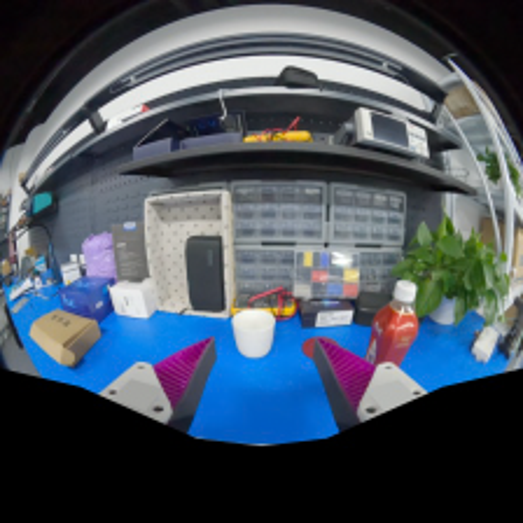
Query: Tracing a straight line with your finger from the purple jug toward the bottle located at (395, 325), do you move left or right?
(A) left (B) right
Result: B
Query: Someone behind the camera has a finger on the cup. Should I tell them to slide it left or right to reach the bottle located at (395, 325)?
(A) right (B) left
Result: A
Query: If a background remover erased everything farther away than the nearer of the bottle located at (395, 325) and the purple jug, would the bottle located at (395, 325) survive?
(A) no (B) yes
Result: B
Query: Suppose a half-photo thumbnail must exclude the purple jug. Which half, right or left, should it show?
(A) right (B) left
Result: A
